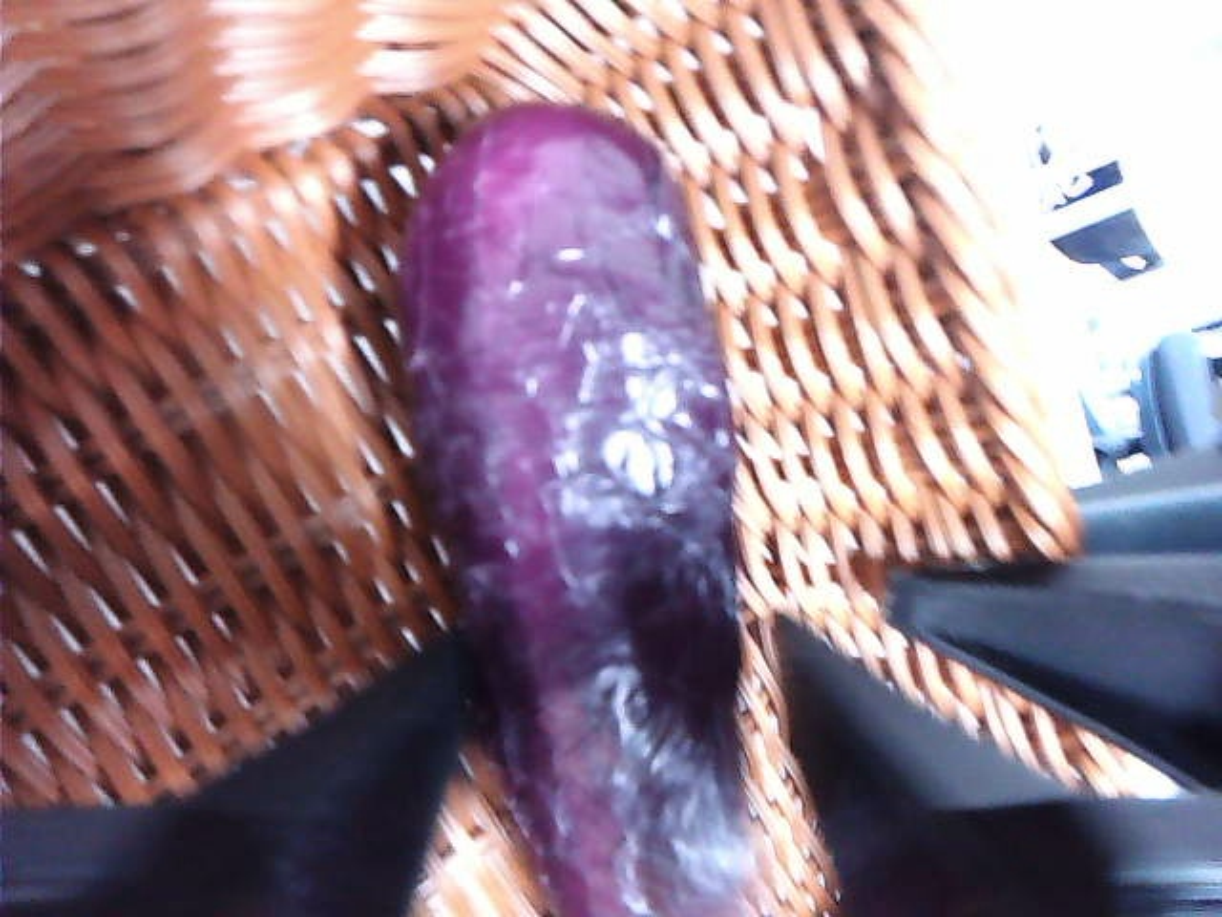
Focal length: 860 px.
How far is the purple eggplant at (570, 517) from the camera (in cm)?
10.3
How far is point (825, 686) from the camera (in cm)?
9.8
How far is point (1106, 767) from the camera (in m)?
0.144
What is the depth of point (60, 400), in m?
0.119
